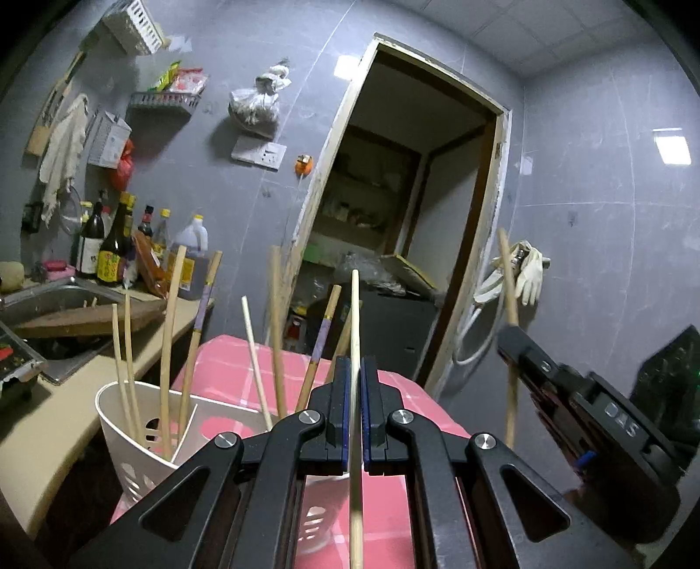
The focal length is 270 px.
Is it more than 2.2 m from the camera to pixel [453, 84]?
no
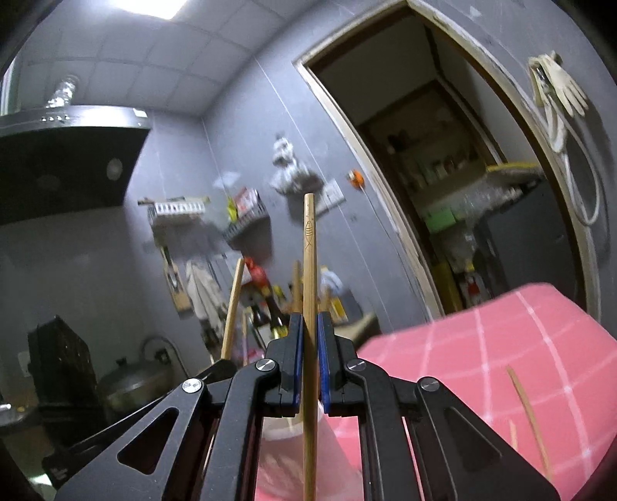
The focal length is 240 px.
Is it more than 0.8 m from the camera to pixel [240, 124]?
yes
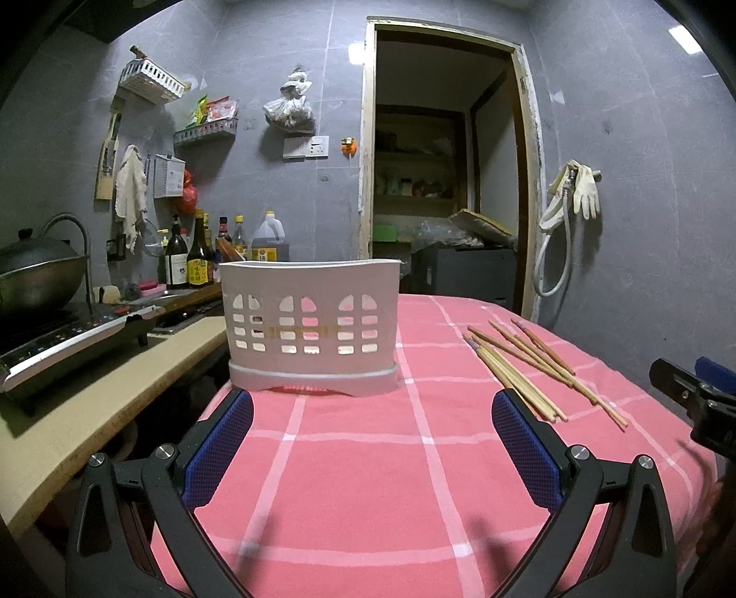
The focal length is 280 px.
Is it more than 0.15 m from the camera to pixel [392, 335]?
yes
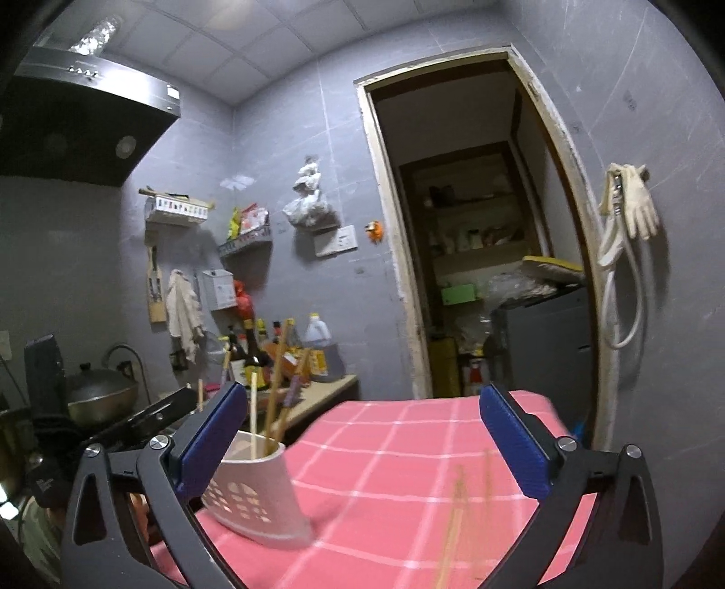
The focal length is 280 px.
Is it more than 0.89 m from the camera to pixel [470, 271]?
yes
